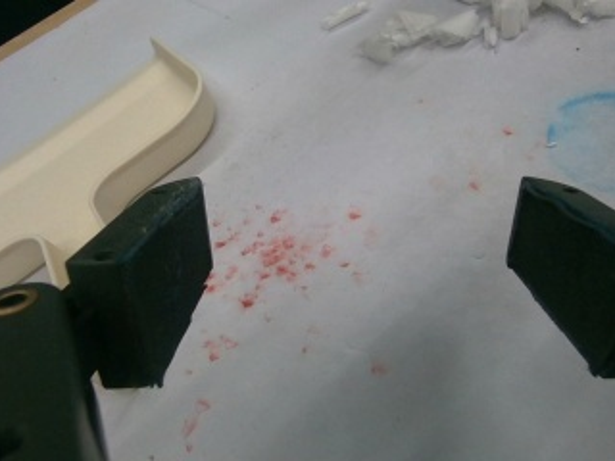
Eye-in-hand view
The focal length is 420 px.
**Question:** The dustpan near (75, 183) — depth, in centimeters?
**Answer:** 22.3 centimeters.

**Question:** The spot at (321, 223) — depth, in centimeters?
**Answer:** 16.2 centimeters.

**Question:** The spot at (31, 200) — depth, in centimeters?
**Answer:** 22.6 centimeters.

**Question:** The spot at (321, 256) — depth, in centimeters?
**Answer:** 15.4 centimeters.

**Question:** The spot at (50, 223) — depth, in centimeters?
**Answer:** 21.1 centimeters.

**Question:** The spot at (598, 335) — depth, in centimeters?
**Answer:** 7.2 centimeters.

